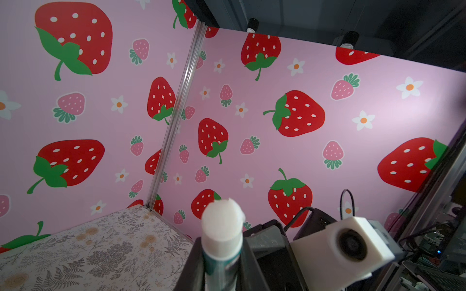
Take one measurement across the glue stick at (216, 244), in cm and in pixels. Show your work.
Real span ≈ 1.6 cm
Opposite edges: (201, 244), (242, 244)
Apparent span = 242 - 201 = 41 px
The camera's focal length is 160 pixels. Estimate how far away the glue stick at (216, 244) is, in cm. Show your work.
Distance from the camera = focal length × real span / apparent span = 160 × 1.6 / 41 = 6.2 cm
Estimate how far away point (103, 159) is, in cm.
65.3
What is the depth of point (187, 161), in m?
0.85
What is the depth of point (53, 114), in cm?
48.6
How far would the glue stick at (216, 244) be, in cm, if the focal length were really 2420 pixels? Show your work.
Distance from the camera = focal length × real span / apparent span = 2420 × 1.6 / 41 = 94.4 cm
